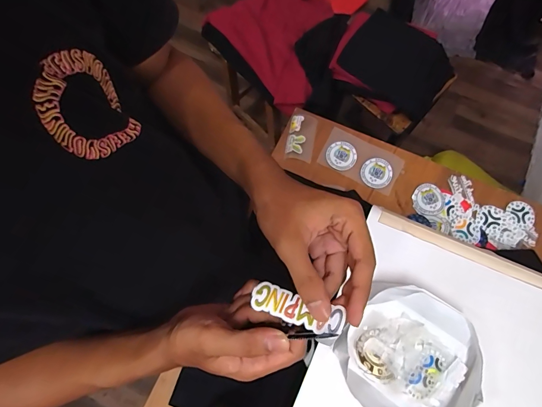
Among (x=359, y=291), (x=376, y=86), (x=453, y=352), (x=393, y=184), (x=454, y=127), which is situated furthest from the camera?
(x=454, y=127)

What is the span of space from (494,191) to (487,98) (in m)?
1.247

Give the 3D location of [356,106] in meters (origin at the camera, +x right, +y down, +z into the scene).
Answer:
(0.275, -0.311, 1.055)

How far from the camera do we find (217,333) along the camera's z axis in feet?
0.900

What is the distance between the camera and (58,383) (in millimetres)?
327

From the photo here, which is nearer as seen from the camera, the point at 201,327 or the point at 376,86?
the point at 201,327

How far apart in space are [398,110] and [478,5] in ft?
4.065

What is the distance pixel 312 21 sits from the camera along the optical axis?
3.523ft

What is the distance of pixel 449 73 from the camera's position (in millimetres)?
958

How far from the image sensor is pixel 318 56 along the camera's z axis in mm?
1040

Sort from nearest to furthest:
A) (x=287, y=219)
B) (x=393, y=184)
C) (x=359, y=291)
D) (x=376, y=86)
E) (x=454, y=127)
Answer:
(x=359, y=291) < (x=287, y=219) < (x=393, y=184) < (x=376, y=86) < (x=454, y=127)

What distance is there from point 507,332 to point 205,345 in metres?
0.455

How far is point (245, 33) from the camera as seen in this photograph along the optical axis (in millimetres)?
1109

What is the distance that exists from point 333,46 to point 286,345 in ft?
3.208

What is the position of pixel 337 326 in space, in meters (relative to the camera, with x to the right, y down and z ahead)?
(0.051, 0.093, 0.255)

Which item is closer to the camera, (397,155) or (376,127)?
(397,155)

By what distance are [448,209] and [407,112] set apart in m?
0.428

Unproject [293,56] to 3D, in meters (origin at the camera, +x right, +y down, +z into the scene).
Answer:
(0.075, -0.481, 1.077)

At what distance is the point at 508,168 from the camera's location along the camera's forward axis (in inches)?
64.57

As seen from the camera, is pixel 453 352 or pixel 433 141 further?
pixel 433 141

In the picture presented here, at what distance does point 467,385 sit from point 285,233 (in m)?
0.366

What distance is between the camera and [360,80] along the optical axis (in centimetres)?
101.6

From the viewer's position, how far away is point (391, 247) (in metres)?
0.527
